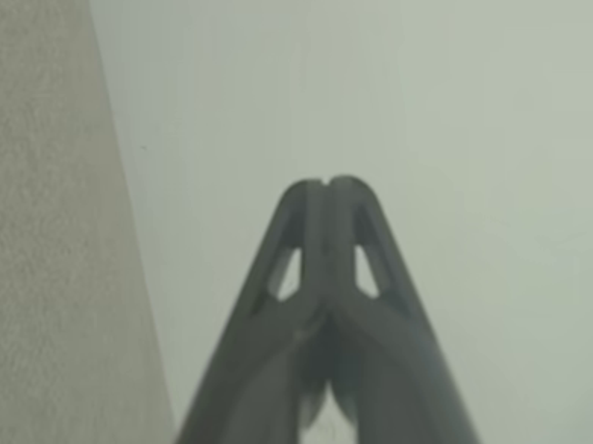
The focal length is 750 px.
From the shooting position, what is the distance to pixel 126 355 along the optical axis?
1.350 feet

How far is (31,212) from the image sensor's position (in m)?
0.290

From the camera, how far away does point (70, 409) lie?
33.5cm

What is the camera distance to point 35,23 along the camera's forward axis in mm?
287

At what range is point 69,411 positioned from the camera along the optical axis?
0.335 m

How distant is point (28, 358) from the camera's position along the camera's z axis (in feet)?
0.969
